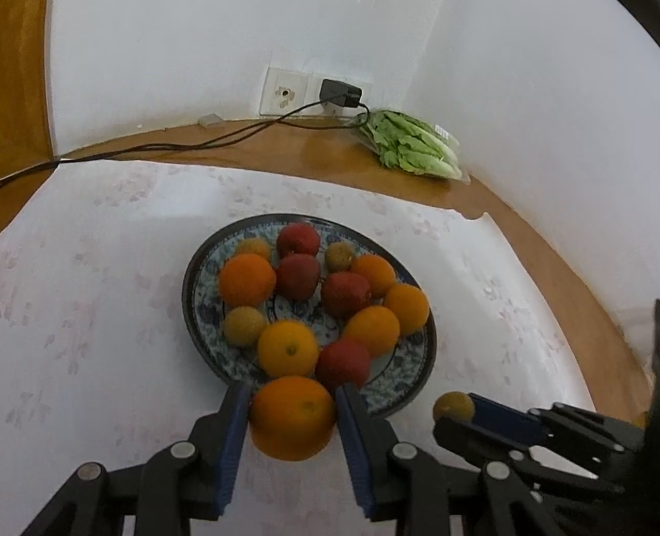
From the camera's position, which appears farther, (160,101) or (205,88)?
(205,88)

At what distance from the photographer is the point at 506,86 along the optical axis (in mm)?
543

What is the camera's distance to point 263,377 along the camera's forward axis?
0.536 ft

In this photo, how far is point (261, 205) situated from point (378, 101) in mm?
527

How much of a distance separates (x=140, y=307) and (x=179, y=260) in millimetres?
51

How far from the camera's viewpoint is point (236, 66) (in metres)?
0.401

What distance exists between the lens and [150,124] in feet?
1.212

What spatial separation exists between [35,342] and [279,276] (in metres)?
0.167

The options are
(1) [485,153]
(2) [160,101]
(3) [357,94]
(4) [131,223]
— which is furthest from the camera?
(1) [485,153]

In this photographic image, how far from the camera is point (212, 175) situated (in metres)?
0.318

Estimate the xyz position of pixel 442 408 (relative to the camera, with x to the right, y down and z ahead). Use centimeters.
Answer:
(6.3, 7.2, 15.0)

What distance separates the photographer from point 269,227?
250mm

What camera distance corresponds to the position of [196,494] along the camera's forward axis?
2.22 inches

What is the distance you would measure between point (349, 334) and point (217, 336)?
0.254 ft

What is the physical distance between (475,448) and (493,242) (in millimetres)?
356

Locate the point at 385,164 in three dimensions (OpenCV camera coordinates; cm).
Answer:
(9.2, -16.8, 49.1)

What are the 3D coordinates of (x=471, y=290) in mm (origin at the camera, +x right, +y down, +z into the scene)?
(148, 20, 308)

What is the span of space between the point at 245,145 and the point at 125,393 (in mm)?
358

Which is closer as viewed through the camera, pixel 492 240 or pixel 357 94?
pixel 492 240

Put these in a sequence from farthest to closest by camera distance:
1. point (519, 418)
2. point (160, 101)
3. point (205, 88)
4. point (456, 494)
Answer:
point (205, 88) → point (160, 101) → point (519, 418) → point (456, 494)

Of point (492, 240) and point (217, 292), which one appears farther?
point (492, 240)

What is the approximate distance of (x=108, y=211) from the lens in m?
0.228

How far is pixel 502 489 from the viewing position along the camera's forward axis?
0.186ft
